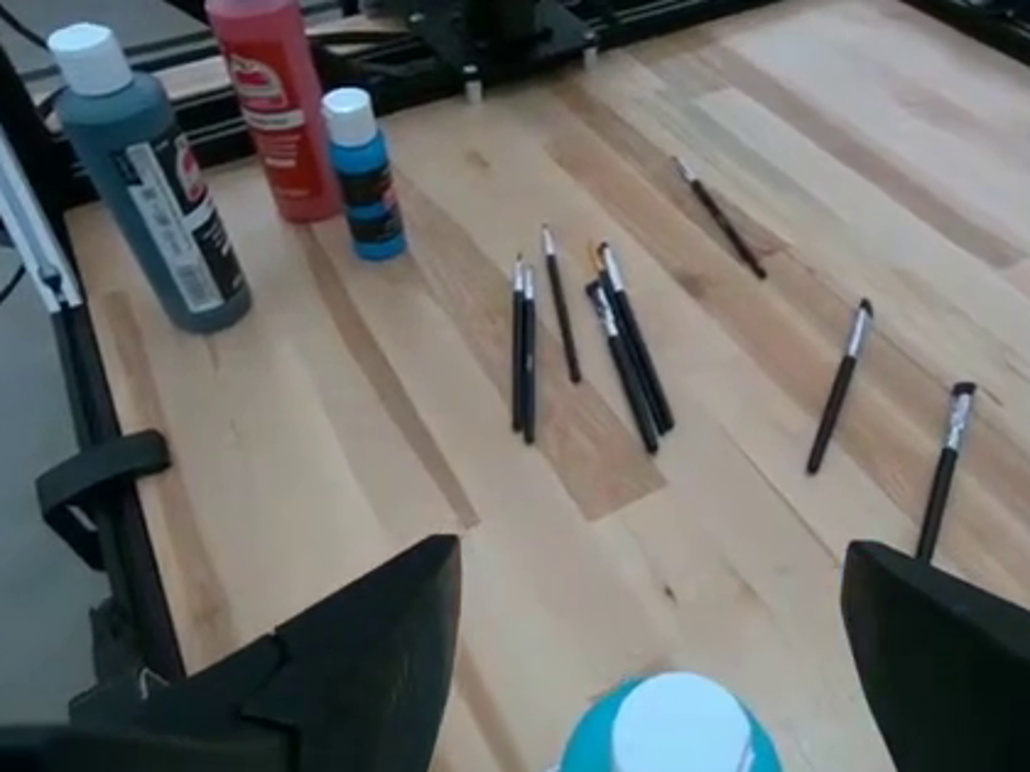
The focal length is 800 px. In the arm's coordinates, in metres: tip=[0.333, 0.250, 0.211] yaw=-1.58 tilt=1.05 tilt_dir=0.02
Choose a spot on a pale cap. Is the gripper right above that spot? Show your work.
Pale cap: pixel (670, 768)
Spot straight below the gripper: (650, 724)
Error right in the picture ≈ 0.004 m
Error up in the picture ≈ -0.008 m
Picture right, in the arm's axes = (cos(yaw), sin(yaw)) = (cos(-1.58), sin(-1.58)) = (-0.009, -1.000)
Picture up, in the arm's axes = (-sin(yaw), cos(yaw)) = (1.000, -0.009)
Move = error right * picture right + error up * picture up = 0.004 * (-0.009, -1.000) + (-0.008) * (1.000, -0.009) = (-0.008, -0.004) m
New position = tip + move = (0.333, 0.250) + (-0.008, -0.004) = (0.325, 0.246) m
Length of the move = sqrt((-0.008)^2 + (-0.004)^2) = 0.009 m
Lined up (within 0.02 m)? 0.009 < 0.02, so yes
